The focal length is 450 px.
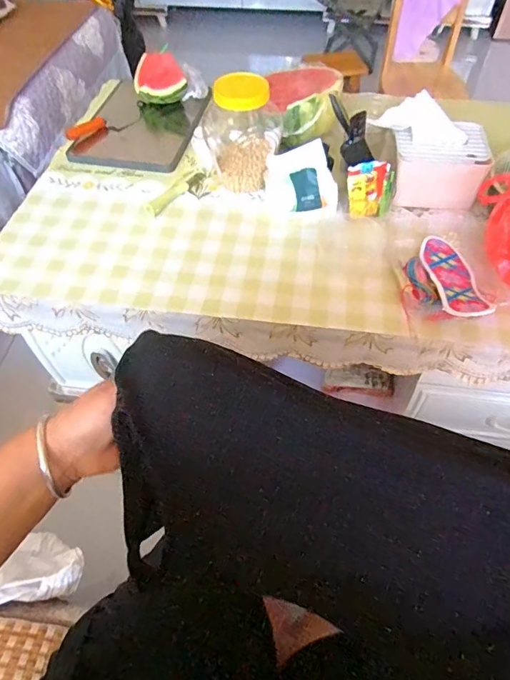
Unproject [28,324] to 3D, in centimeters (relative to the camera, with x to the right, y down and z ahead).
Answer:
(-41.3, -2.8, 82.7)

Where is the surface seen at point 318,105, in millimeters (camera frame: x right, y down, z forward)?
(124, -461, 890)

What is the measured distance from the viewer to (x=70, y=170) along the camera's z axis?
0.979 m

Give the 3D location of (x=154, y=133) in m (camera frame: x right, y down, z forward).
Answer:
(-0.245, -0.506, 1.106)

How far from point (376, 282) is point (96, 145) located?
0.735 meters

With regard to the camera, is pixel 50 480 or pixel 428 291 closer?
pixel 50 480

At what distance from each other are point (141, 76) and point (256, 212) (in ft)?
1.612

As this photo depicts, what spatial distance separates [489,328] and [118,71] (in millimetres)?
1722

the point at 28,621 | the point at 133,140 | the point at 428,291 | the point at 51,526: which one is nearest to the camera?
the point at 28,621

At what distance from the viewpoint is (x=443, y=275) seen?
73.1 centimetres

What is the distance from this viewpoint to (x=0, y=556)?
352 millimetres

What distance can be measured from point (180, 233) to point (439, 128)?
0.530 metres

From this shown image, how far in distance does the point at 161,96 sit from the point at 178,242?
46.2 cm

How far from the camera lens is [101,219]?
2.883 feet

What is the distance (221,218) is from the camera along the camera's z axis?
0.878 meters

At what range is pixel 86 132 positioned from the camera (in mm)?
1053

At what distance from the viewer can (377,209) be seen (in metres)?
0.857

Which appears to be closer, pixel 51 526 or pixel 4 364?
pixel 51 526

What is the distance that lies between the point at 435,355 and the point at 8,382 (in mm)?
1142

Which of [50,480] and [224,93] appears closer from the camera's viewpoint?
[50,480]

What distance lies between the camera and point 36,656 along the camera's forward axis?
53.5 cm

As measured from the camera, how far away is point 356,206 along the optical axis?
852 mm

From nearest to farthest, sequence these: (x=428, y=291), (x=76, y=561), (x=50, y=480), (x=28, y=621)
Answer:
(x=50, y=480), (x=28, y=621), (x=76, y=561), (x=428, y=291)
